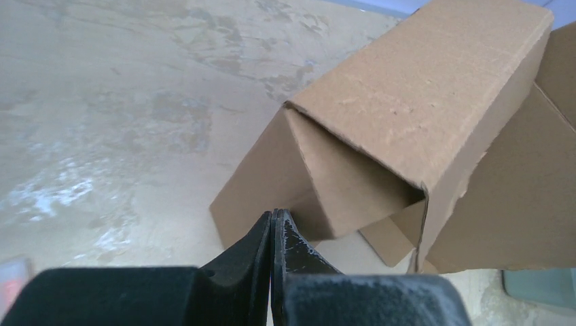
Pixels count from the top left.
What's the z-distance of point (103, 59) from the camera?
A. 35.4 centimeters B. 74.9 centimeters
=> A. 35.4 centimeters
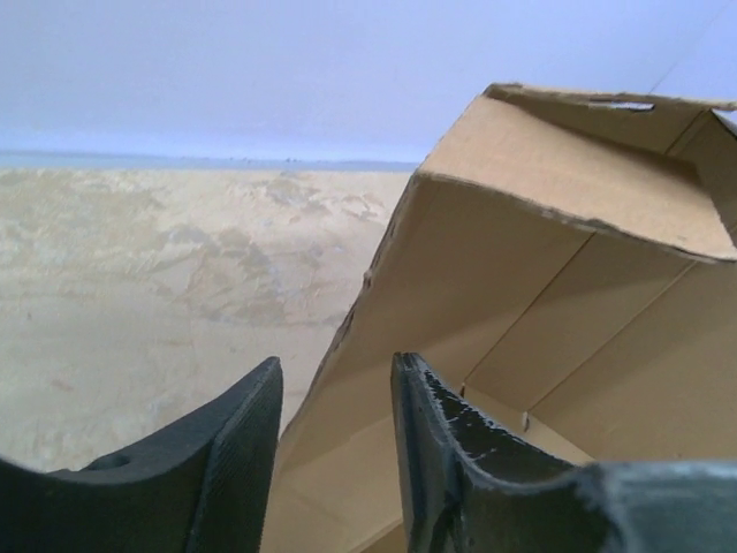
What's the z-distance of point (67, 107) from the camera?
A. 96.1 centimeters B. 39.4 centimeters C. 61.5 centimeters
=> B. 39.4 centimeters
